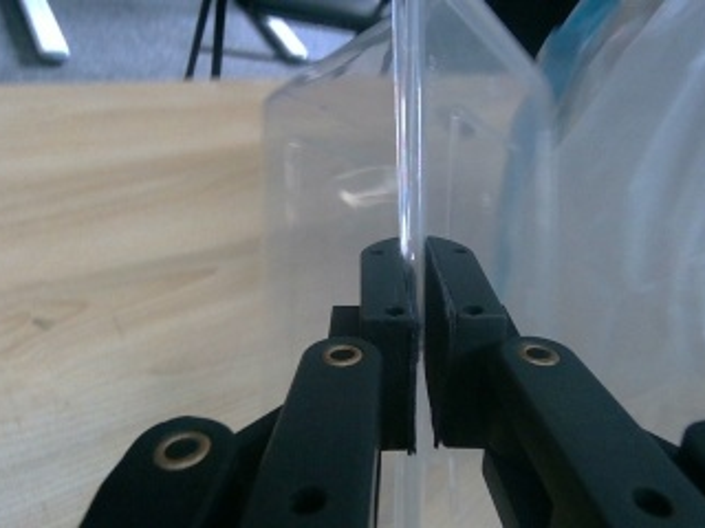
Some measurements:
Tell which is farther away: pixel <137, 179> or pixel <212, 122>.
pixel <212, 122>
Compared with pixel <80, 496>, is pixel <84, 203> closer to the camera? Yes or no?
no
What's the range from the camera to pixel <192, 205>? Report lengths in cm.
33 centimeters
